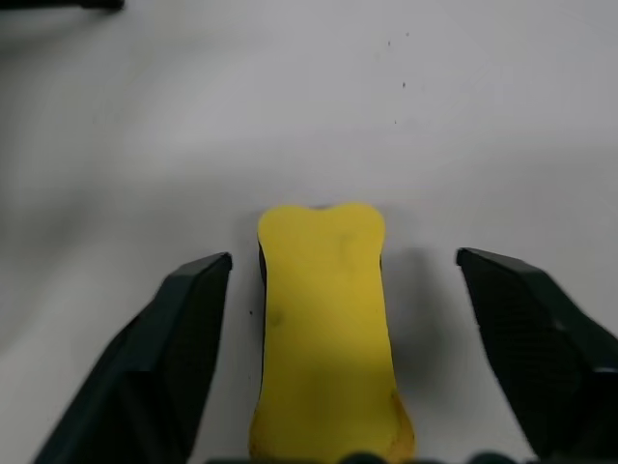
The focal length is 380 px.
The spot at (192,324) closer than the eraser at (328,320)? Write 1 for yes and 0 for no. 1
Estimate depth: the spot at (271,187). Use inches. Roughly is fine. 5 in.
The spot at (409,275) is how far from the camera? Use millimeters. 118 mm.
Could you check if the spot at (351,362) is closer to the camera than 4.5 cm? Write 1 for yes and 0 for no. 0
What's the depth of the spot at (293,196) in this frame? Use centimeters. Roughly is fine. 13 cm.
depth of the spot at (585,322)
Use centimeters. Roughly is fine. 7 cm.
